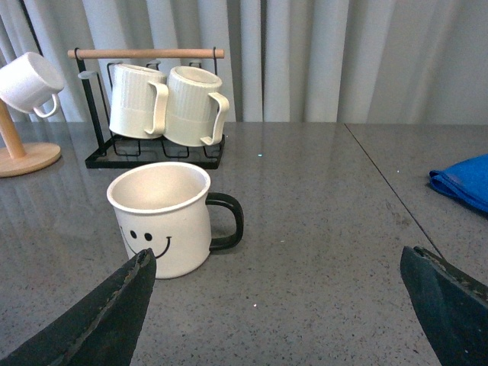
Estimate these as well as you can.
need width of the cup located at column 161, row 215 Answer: 10.3 cm.
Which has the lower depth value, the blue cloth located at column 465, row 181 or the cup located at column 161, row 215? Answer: The cup.
